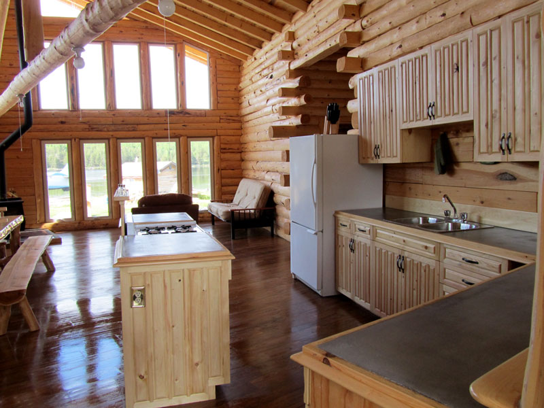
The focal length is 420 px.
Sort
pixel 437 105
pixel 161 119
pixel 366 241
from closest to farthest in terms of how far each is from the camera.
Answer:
pixel 437 105, pixel 366 241, pixel 161 119

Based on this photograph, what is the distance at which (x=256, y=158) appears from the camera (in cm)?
916

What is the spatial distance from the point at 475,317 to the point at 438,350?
349 millimetres

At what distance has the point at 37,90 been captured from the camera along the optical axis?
9055 mm

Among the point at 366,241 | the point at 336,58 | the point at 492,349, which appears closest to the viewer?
the point at 492,349

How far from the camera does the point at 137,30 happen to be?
31.2ft

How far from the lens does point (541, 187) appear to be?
63cm

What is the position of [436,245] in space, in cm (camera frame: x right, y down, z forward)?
(119, 30, 301)

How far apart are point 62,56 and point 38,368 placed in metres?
3.32

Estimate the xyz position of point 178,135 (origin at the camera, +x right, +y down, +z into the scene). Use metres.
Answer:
(-2.23, -1.63, 9.93)

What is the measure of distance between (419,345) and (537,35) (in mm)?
2164

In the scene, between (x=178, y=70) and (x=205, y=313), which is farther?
(x=178, y=70)

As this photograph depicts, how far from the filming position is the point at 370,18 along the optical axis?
14.7 ft

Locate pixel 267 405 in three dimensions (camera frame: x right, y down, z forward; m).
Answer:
(-0.03, 1.21, 2.51)

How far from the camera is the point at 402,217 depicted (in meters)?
3.86

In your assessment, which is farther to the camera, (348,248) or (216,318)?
(348,248)

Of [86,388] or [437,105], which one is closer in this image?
[86,388]

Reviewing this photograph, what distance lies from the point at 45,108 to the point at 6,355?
24.2ft

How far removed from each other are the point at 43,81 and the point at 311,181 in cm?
765

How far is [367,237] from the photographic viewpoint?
3.84 m

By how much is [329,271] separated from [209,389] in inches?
84.6

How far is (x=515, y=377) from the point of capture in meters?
0.87

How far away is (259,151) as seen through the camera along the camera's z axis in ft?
29.3
